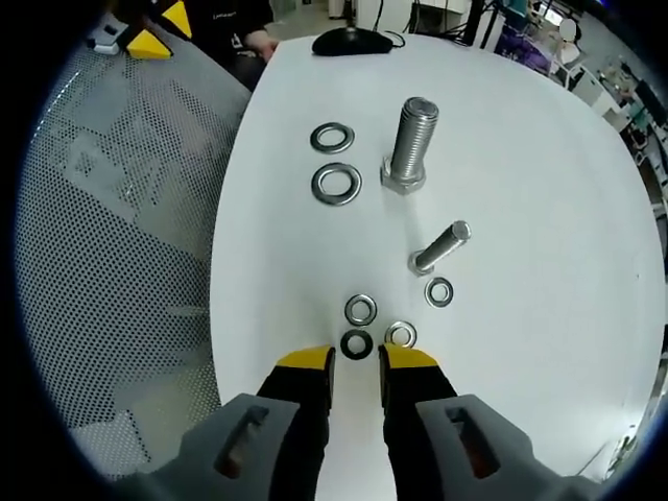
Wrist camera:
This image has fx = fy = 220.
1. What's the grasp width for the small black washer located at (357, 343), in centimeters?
approx. 1.9 cm
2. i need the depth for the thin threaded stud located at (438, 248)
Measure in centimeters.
approx. 9.4 cm
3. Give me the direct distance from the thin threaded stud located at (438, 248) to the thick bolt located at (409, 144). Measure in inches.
approx. 2.3 in
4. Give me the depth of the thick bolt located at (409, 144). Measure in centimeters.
approx. 10.8 cm
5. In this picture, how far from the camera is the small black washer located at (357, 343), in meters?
approx. 0.123 m
